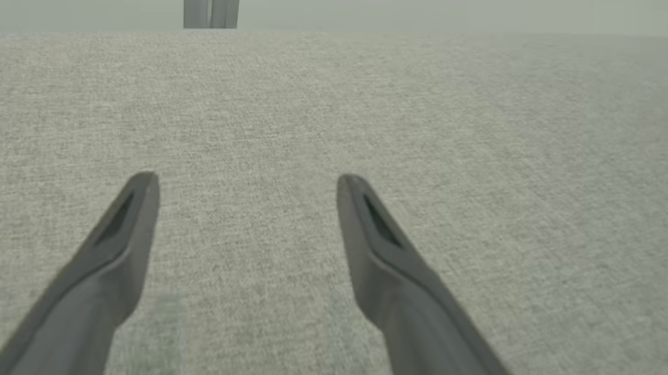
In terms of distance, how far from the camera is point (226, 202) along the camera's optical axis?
0.513ft

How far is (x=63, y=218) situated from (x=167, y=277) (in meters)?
0.043

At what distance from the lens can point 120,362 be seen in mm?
106

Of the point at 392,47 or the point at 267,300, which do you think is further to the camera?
the point at 392,47

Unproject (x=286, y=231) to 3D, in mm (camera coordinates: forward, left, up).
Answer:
(153, 16, -15)

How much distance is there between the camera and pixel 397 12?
706 millimetres

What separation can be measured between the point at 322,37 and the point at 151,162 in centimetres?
17.8

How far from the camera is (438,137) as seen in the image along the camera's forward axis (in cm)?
22.1

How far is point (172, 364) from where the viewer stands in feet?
0.361

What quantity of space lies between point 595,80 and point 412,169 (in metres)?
0.205

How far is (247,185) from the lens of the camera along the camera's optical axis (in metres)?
0.166

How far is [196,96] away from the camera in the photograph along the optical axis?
207 mm

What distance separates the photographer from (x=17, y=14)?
1.540 ft

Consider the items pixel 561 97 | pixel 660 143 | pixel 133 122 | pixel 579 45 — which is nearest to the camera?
pixel 133 122

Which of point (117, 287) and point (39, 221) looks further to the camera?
point (39, 221)

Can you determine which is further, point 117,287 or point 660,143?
point 660,143

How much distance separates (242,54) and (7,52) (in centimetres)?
13.3

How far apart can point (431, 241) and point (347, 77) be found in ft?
0.407

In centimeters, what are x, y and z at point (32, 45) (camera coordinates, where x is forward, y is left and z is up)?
(22.3, 17.2, 8.3)

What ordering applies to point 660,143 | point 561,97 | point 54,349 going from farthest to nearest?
point 561,97, point 660,143, point 54,349

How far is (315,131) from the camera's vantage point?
20.4 centimetres

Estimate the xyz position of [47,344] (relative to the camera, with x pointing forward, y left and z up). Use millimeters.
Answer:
(59, 42, -23)

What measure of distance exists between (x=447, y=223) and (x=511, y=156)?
0.065 m
